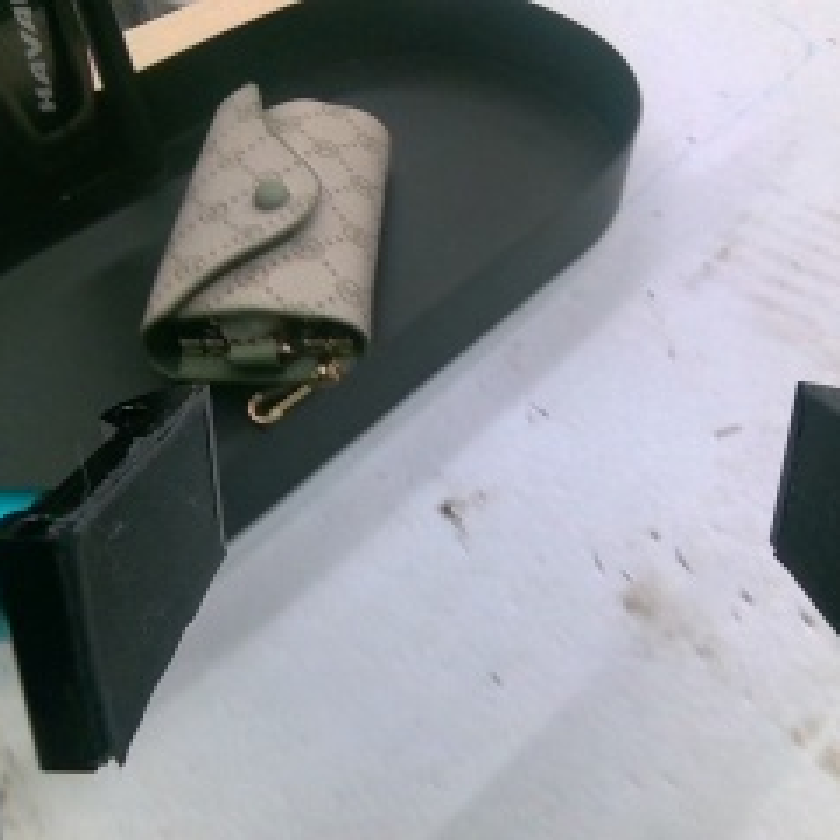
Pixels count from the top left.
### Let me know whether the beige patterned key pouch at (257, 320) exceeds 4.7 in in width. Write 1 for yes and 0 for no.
0

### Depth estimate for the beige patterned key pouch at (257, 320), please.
The beige patterned key pouch at (257, 320) sits about 20.5 cm away.

